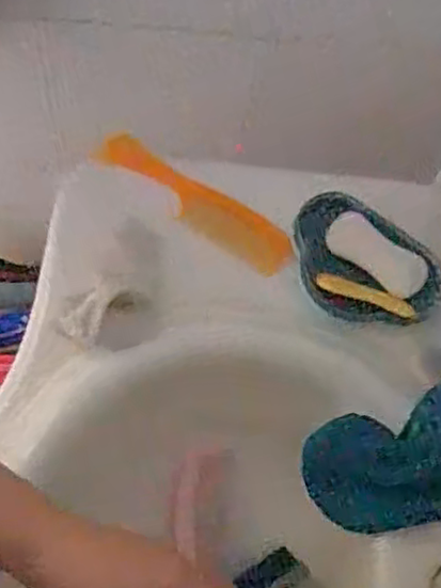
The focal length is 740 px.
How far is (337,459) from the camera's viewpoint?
54.9cm

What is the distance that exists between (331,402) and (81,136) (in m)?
0.409

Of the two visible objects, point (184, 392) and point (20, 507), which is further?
point (184, 392)

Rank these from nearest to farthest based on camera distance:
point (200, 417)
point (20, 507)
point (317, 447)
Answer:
point (20, 507), point (317, 447), point (200, 417)

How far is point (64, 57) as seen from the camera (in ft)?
2.333

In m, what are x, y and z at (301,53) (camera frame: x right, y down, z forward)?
(0.074, -0.220, 0.704)

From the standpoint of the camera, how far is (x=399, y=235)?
1.987 ft

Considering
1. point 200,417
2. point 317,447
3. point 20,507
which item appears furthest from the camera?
point 200,417

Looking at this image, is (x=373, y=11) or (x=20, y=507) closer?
(x=20, y=507)

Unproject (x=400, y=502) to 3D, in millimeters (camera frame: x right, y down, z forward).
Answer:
(132, 153, 538)

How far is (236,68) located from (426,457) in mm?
406

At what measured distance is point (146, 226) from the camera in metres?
0.654

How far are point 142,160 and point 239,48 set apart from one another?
13.8cm

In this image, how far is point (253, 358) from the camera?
59.8 centimetres

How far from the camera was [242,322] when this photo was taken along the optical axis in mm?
599

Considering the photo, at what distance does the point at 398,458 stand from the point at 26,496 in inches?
10.95

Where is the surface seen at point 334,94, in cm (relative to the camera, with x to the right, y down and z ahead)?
(11.2, -19.5, 75.1)

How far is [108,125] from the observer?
79.7 cm

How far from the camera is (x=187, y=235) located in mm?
651

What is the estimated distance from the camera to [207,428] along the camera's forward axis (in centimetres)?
61.1

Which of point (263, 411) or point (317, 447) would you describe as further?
point (263, 411)

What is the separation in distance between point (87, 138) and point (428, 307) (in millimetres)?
420
